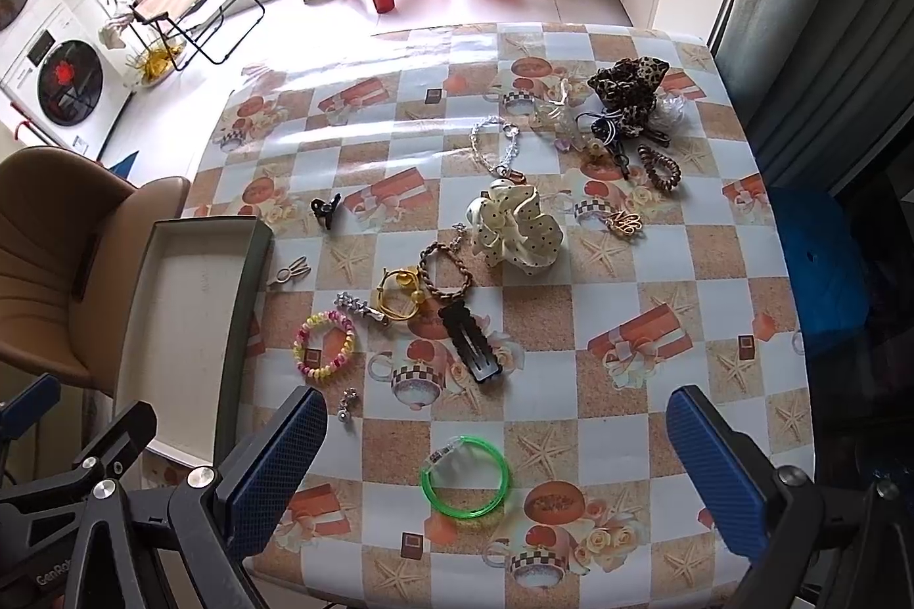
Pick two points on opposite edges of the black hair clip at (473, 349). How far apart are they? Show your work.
Physical size: about 7.8 cm
Edges: (449, 304), (489, 378)
Size in pixels = sqrt((489 - 449)^2 + (378 - 304)^2) = 84 px
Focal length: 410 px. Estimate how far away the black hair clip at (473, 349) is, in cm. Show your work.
Depth = focal length * physical size / size in pixels = 410 * 7.8 / 84 = 38.1 cm
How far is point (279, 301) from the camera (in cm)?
39.6
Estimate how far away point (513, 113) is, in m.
0.46
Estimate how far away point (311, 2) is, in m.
1.55
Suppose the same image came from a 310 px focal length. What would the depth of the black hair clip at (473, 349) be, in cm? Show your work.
Depth = focal length * physical size / size in pixels = 310 * 7.8 / 84 = 28.8 cm
